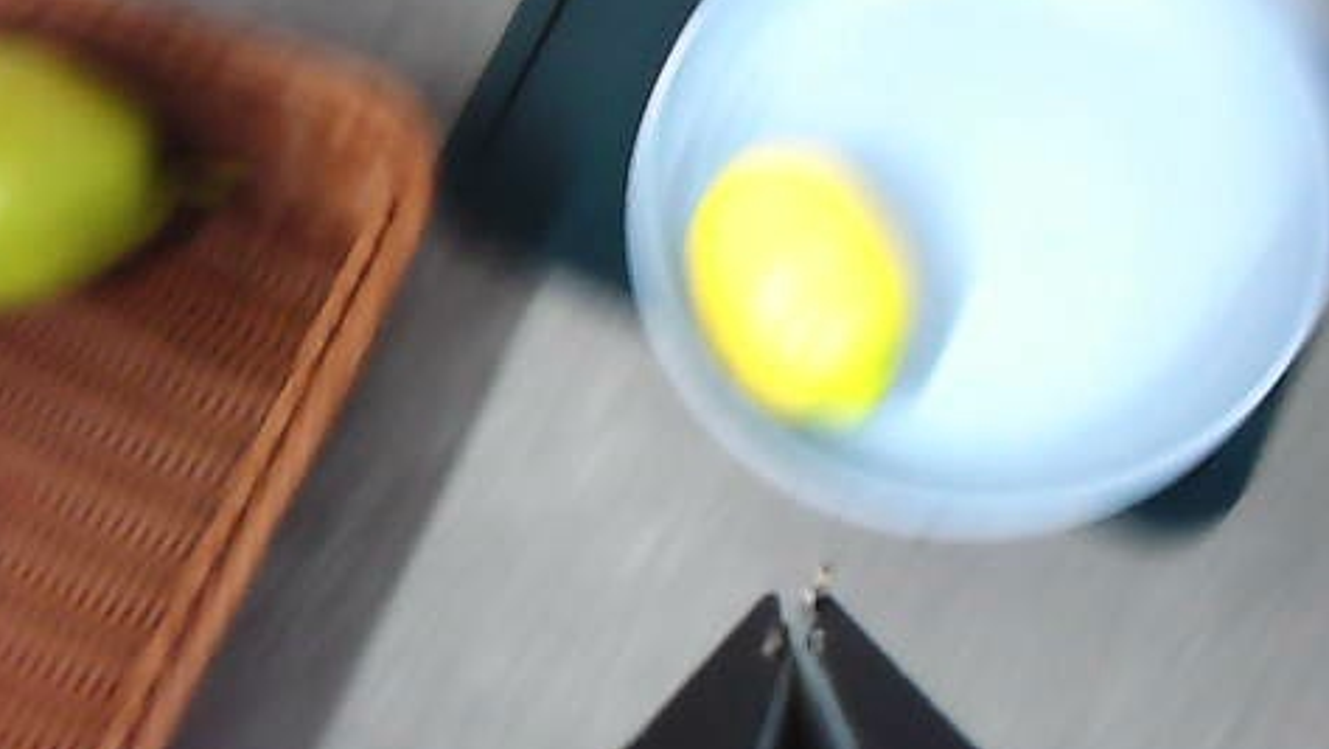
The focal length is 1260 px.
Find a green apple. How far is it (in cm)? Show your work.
Position in the image: (23, 178)
Opposite edges: (26, 37), (26, 304)
Apparent size = 304 − 37 = 267 px
Real size ≈ 7.6 cm
Distance = focal length × real size ÷ apparent size = 1260 × 7.6 ÷ 267 = 35.9 cm
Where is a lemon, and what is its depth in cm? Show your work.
Position in the image: (803, 290)
Opposite edges: (720, 171), (882, 400)
Apparent size = √((882 − 720)² + (400 − 171)²) = 281 px
Real size ≈ 7.5 cm
Distance = focal length × real size ÷ apparent size = 1260 × 7.5 ÷ 281 = 33.6 cm
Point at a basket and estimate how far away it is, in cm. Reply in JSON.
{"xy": [91, 464], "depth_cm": 38.5}
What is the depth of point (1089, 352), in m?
0.357
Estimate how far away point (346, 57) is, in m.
0.425
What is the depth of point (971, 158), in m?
0.376
